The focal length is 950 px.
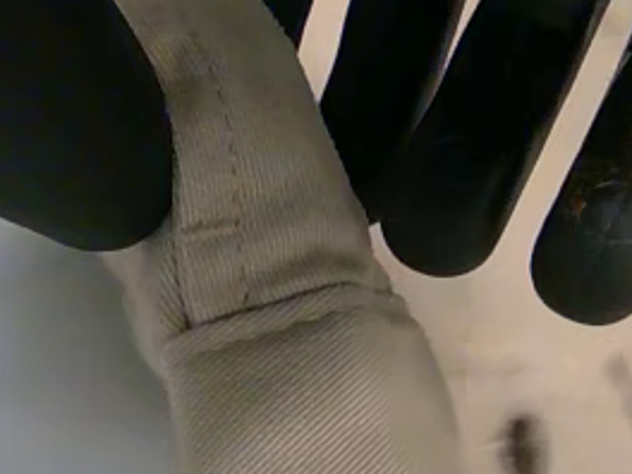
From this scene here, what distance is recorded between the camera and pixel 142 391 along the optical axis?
192 millimetres

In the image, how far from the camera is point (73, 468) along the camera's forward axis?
0.570 feet

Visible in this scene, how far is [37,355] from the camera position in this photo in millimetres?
181

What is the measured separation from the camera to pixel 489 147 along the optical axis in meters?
0.123

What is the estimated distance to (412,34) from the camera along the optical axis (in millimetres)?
134

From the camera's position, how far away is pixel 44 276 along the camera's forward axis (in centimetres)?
19.2

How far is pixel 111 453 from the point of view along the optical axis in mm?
181

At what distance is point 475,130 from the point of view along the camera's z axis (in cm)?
12.3
